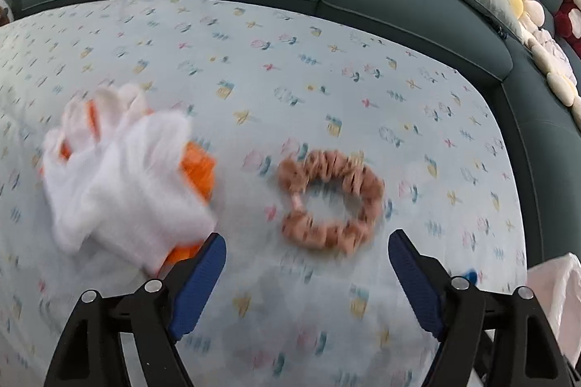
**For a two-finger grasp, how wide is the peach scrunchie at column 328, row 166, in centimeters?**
Around 6.3 cm.

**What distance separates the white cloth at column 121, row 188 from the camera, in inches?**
Around 3.7 in.

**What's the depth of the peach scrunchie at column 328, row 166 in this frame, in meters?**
Around 0.171 m.

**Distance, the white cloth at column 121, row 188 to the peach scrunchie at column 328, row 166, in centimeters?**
Around 12.7 cm.

